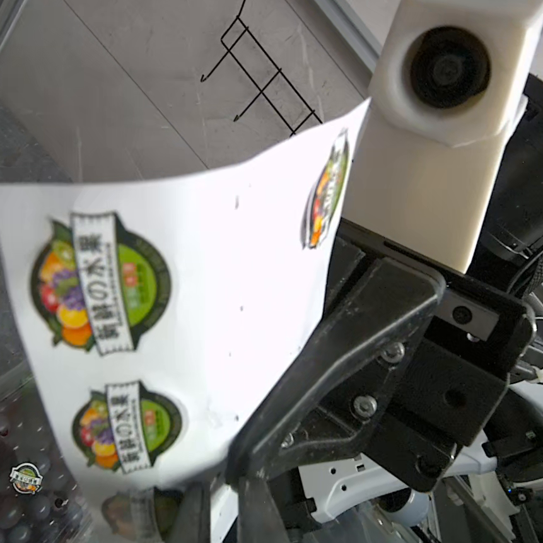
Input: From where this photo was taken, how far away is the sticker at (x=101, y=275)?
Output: 2.2 inches
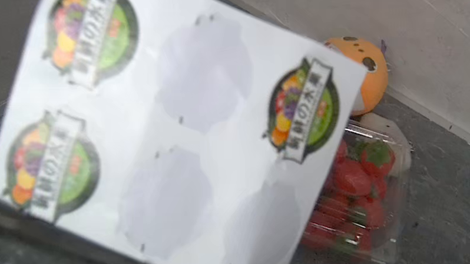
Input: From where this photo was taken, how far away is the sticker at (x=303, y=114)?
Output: 3.5 inches
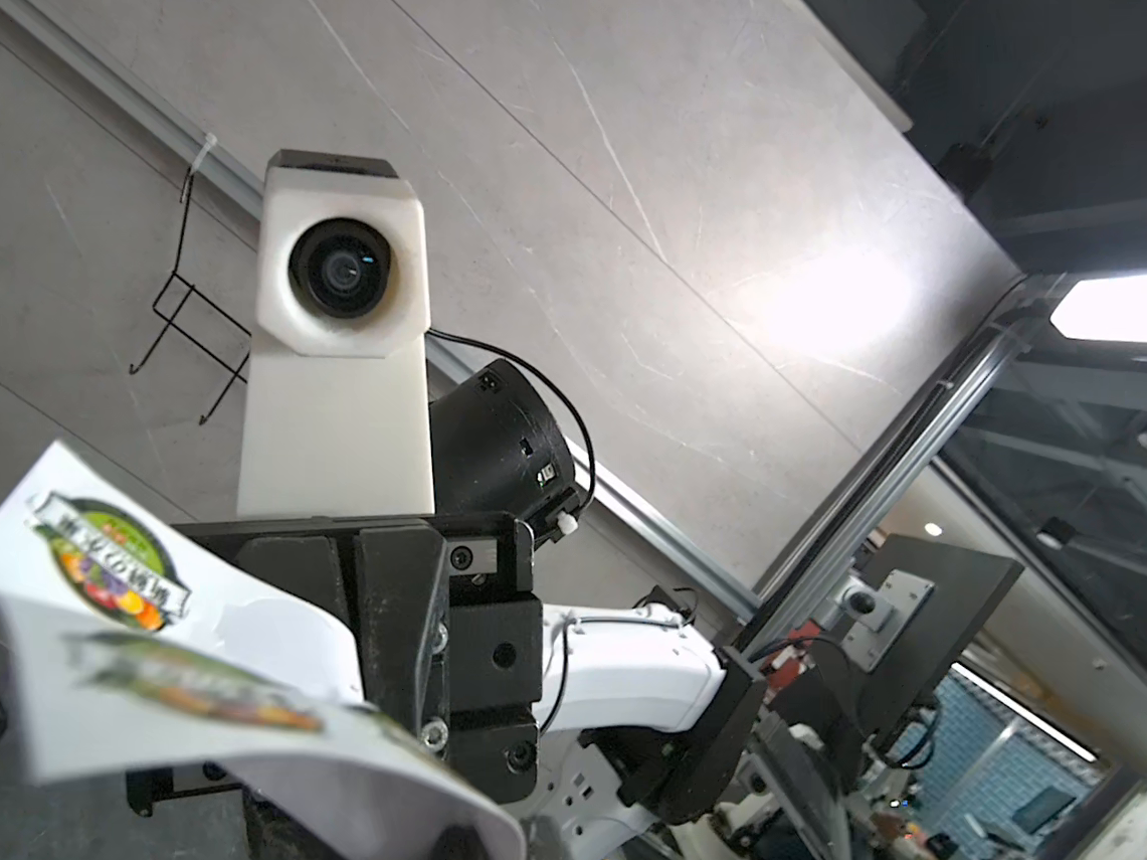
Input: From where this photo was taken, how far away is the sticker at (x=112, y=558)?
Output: 3.2 inches
